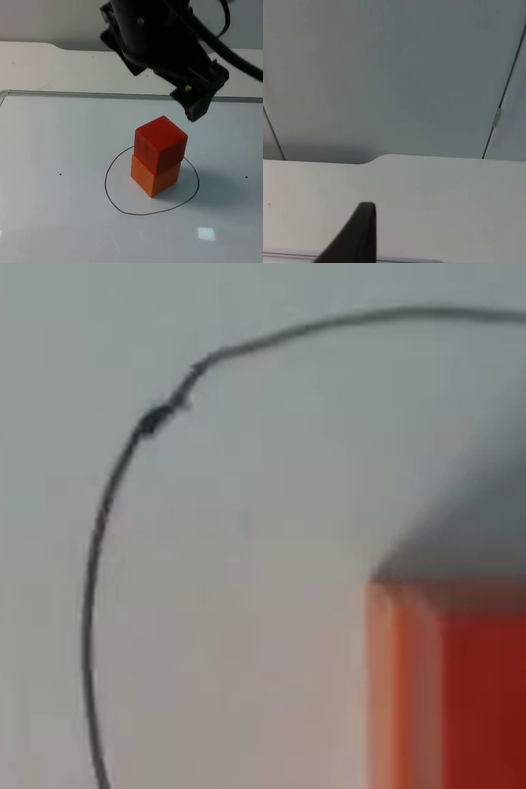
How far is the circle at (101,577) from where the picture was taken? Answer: 30.6cm
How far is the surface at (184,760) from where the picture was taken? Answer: 30.6cm
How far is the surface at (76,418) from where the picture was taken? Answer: 30.4cm
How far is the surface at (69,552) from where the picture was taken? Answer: 30.6cm
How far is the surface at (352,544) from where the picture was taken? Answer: 30.3cm
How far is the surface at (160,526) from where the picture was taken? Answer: 30.5cm
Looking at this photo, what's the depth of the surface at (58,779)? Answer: 30.8cm
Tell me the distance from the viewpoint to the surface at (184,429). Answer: 30.4cm
